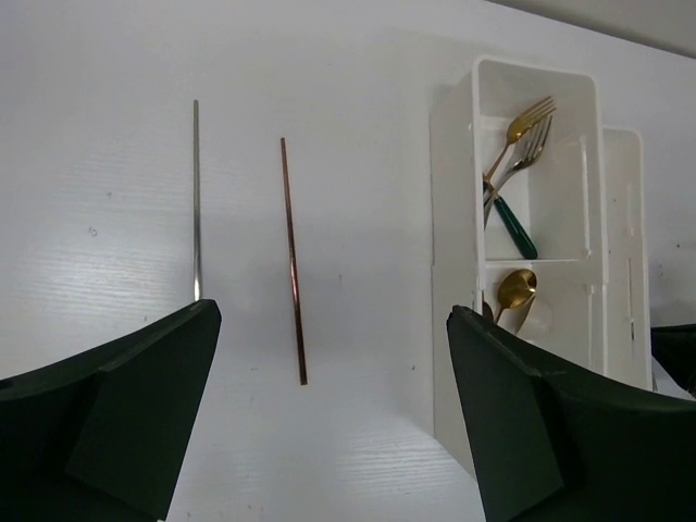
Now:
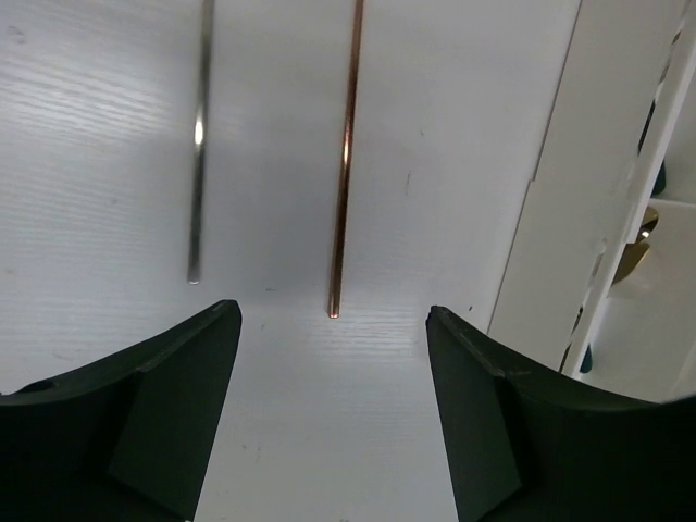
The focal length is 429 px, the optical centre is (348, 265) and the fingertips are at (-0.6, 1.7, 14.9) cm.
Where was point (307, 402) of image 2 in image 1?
[296, 461]
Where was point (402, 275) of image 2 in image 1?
[351, 349]
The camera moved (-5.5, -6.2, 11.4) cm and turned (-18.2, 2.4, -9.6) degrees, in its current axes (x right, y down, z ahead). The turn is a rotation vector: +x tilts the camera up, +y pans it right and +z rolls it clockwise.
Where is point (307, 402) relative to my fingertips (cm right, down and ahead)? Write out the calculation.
Same point in image 1: (296, 461)
Lens distortion: small
With the camera's turn undone = (296, 461) rotated by (18.2, -2.4, 9.6) degrees = (264, 302)
Disparity in y = 302 − 402 = -100 px
Pixels from centre = 302 − 265 = 37 px
Depth = (focal length × move down − pixels from centre × move ahead) ÷ disparity = (429 × (-6.2) − 37 × 11.4) ÷ (-100) = (-2659.8 − 421.8) ÷ (-100) = -3081.6 ÷ (-100) = 30.8 cm
Right of the camera ≈ -2.9 cm
Down from the camera ≈ 10.0 cm
From the fingertips = (right, down, depth) − fingertips = (-2.9, 10.0, 30.8) − (-0.6, 1.7, 14.9) = (-2.3, 8.3, 15.9) cm
Is that point where the fingertips would close? no
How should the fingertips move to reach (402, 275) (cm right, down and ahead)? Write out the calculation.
Same point in image 1: (351, 349)
Lens distortion: small
With the camera's turn undone = (351, 349) rotated by (18.2, -2.4, 9.6) degrees = (331, 210)
Disparity in x = 331 − 402 = -71 px
Pixels from centre = 331 − 348 = -17 px
Depth = (focal length × move right − pixels from centre × move ahead) ÷ disparity = (429 × (-5.5) − (-17) × 11.4) ÷ (-71) = (-2359.5 − (-193.8)) ÷ (-71) = -2165.7 ÷ (-71) = 30.5 cm
Right of the camera = (x − centre x) × depth ÷ focal length = (402 − 348) × 30.5 ÷ 429 = 3.8 cm
Down from the camera = (y − centre y) × depth ÷ focal length = (275 − 265) × 30.5 ÷ 429 = 0.7 cm
From the fingertips = (right, down, depth) − fingertips = (3.8, 0.7, 30.5) − (-0.6, 1.7, 14.9) = (4.4, -1.0, 15.6) cm
Is that point where the fingertips would close? no
